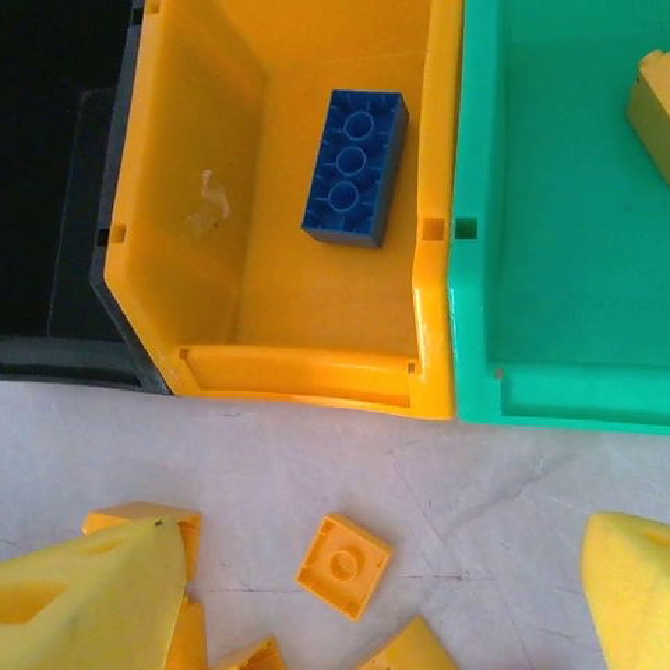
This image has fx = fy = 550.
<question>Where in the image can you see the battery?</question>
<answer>Can't see any battery.</answer>
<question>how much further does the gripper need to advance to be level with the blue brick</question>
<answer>~7.0 inches.</answer>
